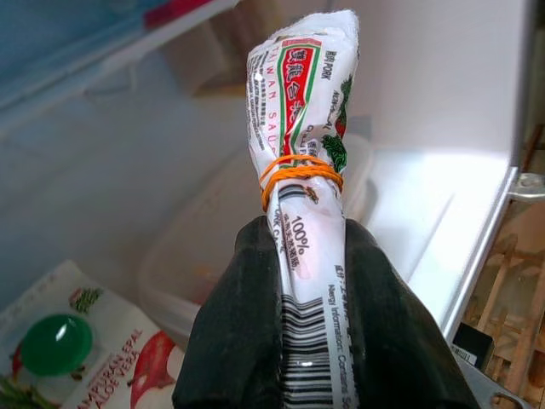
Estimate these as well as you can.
the green-capped printed pouch near 77,344 distance to camera (cm) = 18.0
estimated depth of the surface at 169,366 (cm) = 21.0
shallower of the surface at 435,224 and the surface at 270,250 = surface at 270,250
depth gap the surface at 396,169 vs the surface at 433,81 (cm) = 4.8
which farther the surface at 40,282 vs the surface at 530,182 = surface at 530,182
3D dist the green-capped printed pouch near 77,344 to the surface at 433,81 (cm) = 30.2
real distance the surface at 40,282 to the surface at 169,366 (cm) = 8.8
